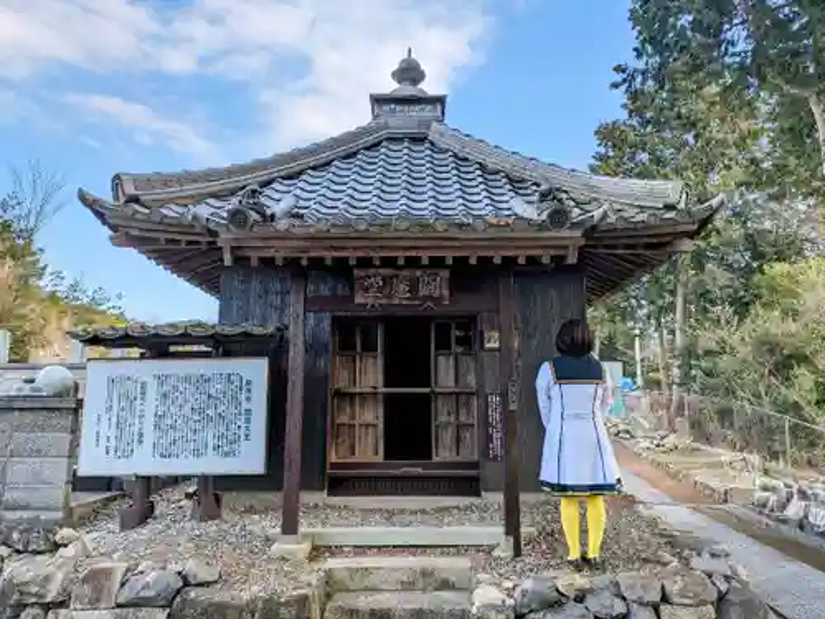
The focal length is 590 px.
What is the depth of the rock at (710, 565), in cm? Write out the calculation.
Edges: (689, 562), (731, 570)
True span: about 34.6 cm
Span in the image = sqrt((731 - 689)^2 + (570 - 562)^2) = 43 px
Depth = focal length * true span / span in the image = 590 * 34.6 / 43 = 474.7 cm
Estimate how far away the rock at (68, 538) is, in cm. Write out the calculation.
Edges: (54, 536), (80, 536)
True span: about 22.0 cm
Span in the image = 80 - 54 = 26 px
Depth = focal length * true span / span in the image = 590 * 22.0 / 26 = 499.2 cm
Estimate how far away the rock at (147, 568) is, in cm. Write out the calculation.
Edges: (133, 571), (164, 565)
True span: about 24.8 cm
Span in the image = sqrt((164 - 133)^2 + (571 - 565)^2) = 32 px
Depth = focal length * true span / span in the image = 590 * 24.8 / 32 = 457.2 cm
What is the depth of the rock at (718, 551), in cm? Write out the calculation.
Edges: (706, 547), (730, 555)
True span: about 20.7 cm
Span in the image = sqrt((730 - 706)^2 + (555 - 547)^2) = 25 px
Depth = focal length * true span / span in the image = 590 * 20.7 / 25 = 488.5 cm
